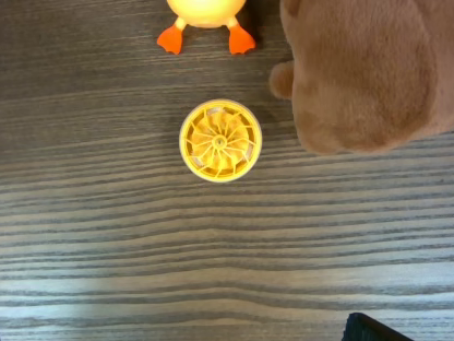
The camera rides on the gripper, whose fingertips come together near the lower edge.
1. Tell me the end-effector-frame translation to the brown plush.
Roughly 3.7 inches right, 2.1 inches up and 3.6 inches forward.
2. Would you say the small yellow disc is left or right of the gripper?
Going by the photo, right.
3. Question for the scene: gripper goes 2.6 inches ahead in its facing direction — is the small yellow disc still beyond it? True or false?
True.
